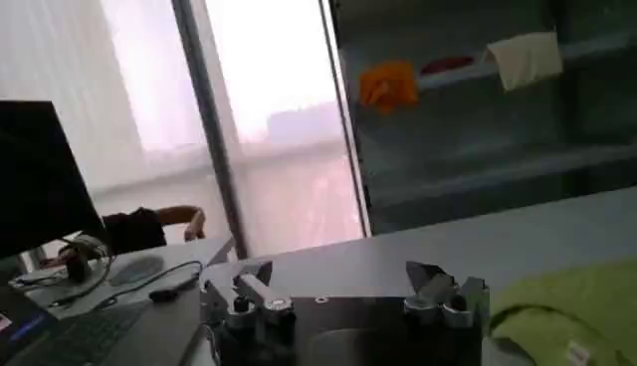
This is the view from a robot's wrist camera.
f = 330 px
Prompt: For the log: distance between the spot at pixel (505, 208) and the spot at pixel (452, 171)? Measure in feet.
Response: About 1.4 feet.

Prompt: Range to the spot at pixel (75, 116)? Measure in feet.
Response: About 5.8 feet.

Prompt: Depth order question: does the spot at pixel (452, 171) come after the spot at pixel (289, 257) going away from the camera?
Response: Yes.

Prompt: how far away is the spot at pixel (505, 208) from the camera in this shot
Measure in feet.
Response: Around 4.8 feet.

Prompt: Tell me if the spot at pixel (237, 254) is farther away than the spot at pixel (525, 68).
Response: Yes.

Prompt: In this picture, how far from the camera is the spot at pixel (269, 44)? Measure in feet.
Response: It's 5.3 feet away.

